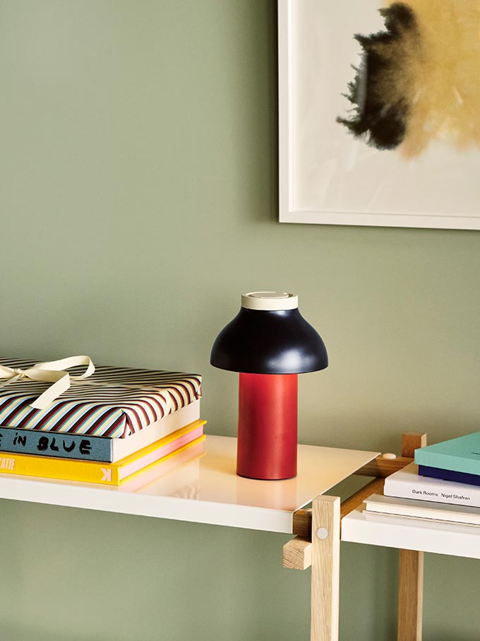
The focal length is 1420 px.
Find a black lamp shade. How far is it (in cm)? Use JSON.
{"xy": [270, 343], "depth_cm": 167.0}
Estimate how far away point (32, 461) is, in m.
1.722
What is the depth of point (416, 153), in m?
1.809
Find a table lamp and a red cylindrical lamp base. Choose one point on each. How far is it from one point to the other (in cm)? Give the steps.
Table lamp: at (268, 378), depth ~ 170.6 cm
Red cylindrical lamp base: at (267, 427), depth ~ 171.0 cm
Offset in the image plane ~ 5.9 cm
Depth offset = 171.0 - 170.6 = 0.4 cm
Straight-line distance = sqrt(offset in the image plane**2 + depth offset**2) = sqrt(5.9**2 + 0.4**2) = 5.9 cm
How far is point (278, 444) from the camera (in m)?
1.715
